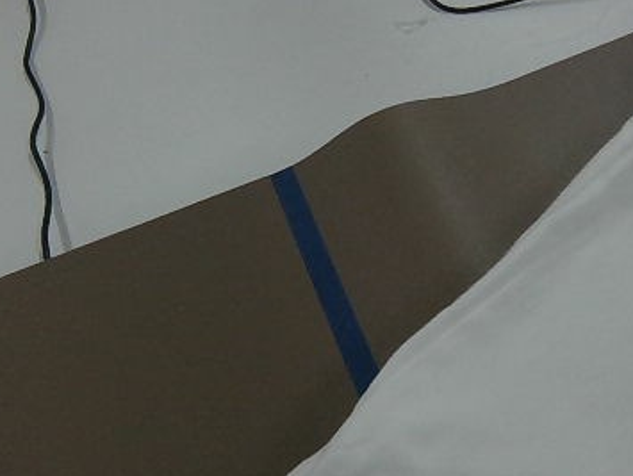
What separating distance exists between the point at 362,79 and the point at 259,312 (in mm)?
251

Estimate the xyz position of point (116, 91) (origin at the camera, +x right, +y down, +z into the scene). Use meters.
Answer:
(-0.130, -0.096, 0.561)

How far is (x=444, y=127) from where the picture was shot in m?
0.34

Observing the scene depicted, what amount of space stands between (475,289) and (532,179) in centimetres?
6.1

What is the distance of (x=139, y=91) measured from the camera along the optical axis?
1.825ft

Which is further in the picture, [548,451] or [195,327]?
[195,327]

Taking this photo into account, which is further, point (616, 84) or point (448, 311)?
point (616, 84)

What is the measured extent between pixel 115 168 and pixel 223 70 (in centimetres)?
9.7

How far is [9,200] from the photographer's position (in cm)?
52.2

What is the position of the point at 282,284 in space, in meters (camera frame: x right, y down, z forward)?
(-0.013, 0.018, 0.317)

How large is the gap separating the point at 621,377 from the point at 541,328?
0.03 metres

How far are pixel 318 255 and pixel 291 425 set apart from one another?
6.8cm

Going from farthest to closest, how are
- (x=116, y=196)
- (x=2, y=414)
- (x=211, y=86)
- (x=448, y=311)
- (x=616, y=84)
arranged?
(x=211, y=86), (x=116, y=196), (x=616, y=84), (x=2, y=414), (x=448, y=311)

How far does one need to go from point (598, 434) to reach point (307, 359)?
4.04 inches

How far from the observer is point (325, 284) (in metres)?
0.31

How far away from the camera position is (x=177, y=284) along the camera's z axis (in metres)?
0.33

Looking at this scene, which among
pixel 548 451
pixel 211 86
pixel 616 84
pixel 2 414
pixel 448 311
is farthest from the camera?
pixel 211 86

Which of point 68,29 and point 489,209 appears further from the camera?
point 68,29

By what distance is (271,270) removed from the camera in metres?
0.32

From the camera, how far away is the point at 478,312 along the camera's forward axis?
0.29m

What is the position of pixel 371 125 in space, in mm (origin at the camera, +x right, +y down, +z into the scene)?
(23, -47, 346)

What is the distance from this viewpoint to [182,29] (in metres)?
0.58

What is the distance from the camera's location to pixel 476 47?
0.52 metres
